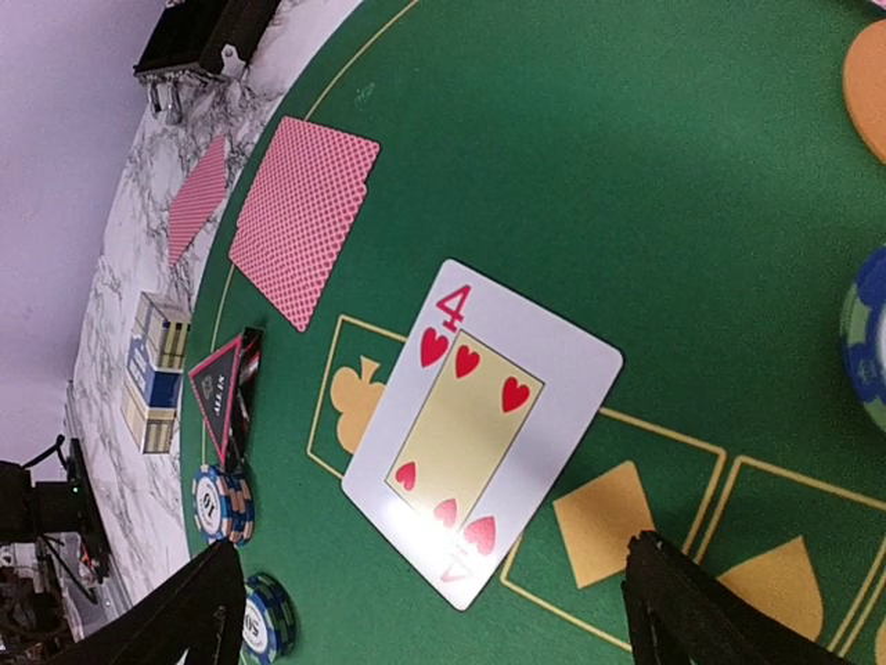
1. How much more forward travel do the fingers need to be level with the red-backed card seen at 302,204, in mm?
That'd be 141 mm.
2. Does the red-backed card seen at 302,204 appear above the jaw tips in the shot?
Yes.
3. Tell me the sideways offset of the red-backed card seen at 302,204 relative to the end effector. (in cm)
Should be 5.7 cm to the left.
